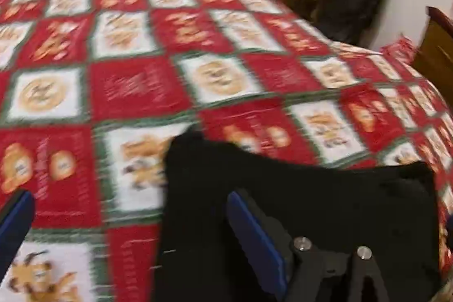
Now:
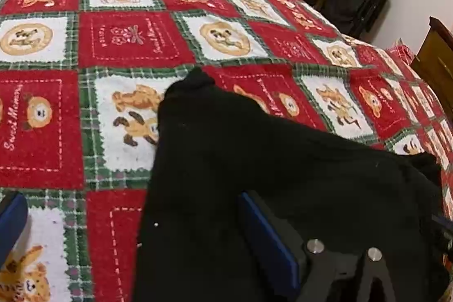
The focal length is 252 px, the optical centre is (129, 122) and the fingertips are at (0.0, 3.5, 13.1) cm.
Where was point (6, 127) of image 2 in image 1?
[35, 179]
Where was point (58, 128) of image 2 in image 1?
[79, 178]
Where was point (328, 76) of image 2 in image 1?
[318, 101]
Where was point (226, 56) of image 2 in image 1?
[220, 96]
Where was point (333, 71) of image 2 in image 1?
[324, 94]
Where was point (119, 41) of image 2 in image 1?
[125, 92]
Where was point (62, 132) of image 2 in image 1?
[82, 181]
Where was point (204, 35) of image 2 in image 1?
[199, 78]
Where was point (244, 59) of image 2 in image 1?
[237, 98]
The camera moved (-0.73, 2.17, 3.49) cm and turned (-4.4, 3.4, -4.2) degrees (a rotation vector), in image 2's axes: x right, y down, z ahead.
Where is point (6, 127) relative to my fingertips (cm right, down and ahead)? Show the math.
In image 1: (35, 179)
Lens distortion: too large to triangulate
Estimated depth ≈ 14.8 cm
Right of the camera ≈ -7.9 cm
Down from the camera ≈ 0.3 cm
From the fingertips = (right, down, depth) - fingertips = (-7.9, 0.3, 14.8) - (0.0, 3.5, 13.1) = (-7.9, -3.2, 1.7) cm
Between the fingers? no
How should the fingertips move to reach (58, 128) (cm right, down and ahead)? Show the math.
In image 1: (79, 178)
Lens distortion: too large to triangulate
Estimated depth ≈ 15.1 cm
Right of the camera ≈ -4.4 cm
Down from the camera ≈ 0.4 cm
From the fingertips = (right, down, depth) - fingertips = (-4.4, 0.4, 15.1) - (0.0, 3.5, 13.1) = (-4.4, -3.1, 2.0) cm
Between the fingers? no
